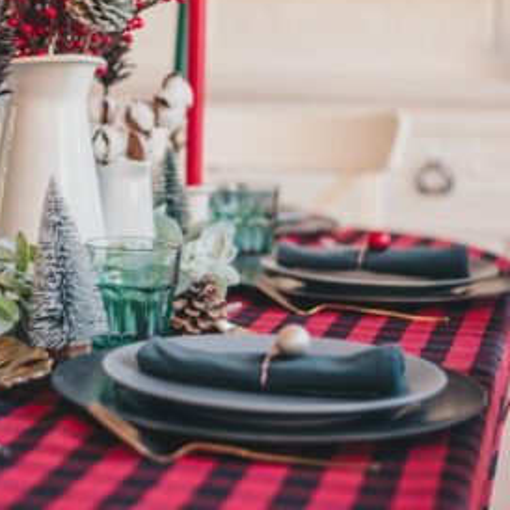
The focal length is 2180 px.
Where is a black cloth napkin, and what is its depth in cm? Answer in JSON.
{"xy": [280, 371], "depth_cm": 162.8}
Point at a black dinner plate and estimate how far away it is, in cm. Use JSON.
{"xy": [213, 429], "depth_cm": 158.3}
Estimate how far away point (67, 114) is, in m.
1.978
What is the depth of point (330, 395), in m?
1.616
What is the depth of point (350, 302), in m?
2.190
